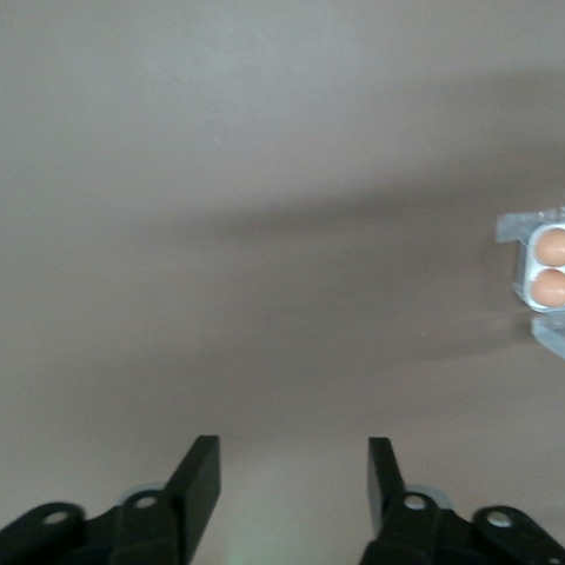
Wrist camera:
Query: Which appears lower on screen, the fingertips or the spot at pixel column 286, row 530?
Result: the spot at pixel column 286, row 530
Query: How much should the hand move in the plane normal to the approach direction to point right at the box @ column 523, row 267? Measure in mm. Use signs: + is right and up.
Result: [230, 54]
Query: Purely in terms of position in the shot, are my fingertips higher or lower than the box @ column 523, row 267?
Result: lower
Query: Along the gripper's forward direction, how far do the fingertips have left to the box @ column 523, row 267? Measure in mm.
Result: 340
